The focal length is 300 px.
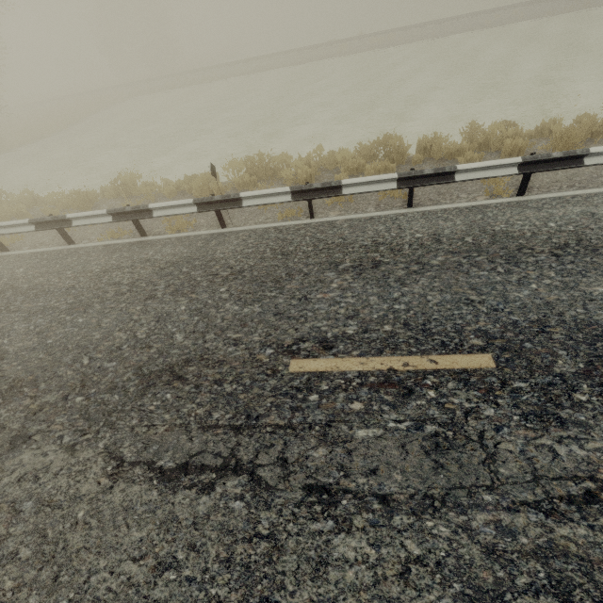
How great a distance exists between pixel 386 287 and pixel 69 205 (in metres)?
10.5

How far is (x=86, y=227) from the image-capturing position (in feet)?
27.3

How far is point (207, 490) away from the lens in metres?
2.79

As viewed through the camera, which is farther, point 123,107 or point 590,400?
point 123,107

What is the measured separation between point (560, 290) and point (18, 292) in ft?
29.7

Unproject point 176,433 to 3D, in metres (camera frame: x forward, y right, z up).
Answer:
(3.23, -1.34, -1.42)

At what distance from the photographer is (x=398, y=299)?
4.11 metres

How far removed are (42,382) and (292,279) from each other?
3716mm

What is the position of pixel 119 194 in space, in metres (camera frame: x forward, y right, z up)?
(10.13, -6.13, 3.59)

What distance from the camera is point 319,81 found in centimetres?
2334

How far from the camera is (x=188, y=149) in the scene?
14.6 meters

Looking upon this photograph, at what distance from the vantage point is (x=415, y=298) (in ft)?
13.4

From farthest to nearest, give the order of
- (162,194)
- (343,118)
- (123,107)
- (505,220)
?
1. (123,107)
2. (343,118)
3. (162,194)
4. (505,220)

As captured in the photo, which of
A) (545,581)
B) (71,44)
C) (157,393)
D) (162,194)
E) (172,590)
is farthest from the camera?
(71,44)

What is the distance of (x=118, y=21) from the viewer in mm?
34438

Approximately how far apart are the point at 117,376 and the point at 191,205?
3.75 meters

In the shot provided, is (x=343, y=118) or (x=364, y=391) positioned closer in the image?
(x=364, y=391)

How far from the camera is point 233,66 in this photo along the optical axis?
3028 centimetres

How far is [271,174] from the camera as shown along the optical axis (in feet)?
28.2

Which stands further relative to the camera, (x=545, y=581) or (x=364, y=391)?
(x=364, y=391)

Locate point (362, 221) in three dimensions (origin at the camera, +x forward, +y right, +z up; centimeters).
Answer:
(587, 118, 155)
